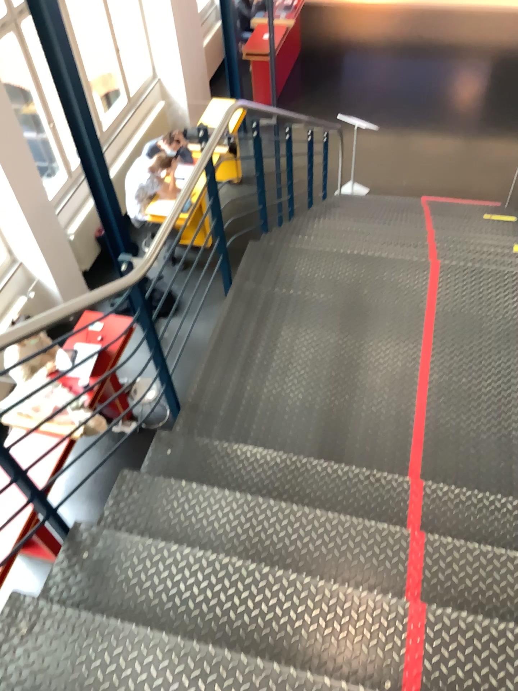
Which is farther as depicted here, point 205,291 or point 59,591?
point 205,291

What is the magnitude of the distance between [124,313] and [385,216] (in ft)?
8.85

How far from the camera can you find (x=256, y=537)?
6.69ft

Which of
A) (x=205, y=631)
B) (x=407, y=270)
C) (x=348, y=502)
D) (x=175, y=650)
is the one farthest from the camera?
(x=407, y=270)

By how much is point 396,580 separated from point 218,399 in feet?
4.09

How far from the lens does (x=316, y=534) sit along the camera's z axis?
2047mm

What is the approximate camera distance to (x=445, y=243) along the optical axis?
158 inches

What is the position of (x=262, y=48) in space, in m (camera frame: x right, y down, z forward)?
(0.03, -1.98, 3.94)

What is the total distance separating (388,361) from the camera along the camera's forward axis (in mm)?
2947

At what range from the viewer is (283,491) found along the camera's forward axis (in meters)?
2.31

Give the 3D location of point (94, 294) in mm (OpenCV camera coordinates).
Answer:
(-507, -137, 1790)

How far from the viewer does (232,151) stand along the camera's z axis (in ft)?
11.3

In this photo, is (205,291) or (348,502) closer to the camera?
(348,502)

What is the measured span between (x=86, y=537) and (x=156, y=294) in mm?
1020

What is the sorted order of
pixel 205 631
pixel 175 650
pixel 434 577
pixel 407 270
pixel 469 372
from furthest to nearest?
1. pixel 407 270
2. pixel 469 372
3. pixel 434 577
4. pixel 205 631
5. pixel 175 650

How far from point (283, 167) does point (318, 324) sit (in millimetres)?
1663

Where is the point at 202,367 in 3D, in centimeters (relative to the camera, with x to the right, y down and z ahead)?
(-29, 15, 300)

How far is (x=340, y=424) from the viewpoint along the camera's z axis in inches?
107

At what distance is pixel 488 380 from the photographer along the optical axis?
2793 millimetres

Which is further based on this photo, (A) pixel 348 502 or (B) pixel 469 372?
(B) pixel 469 372

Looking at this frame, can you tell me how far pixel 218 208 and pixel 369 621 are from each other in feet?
7.32

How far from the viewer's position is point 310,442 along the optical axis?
8.69ft

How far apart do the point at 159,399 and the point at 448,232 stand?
2.71 m
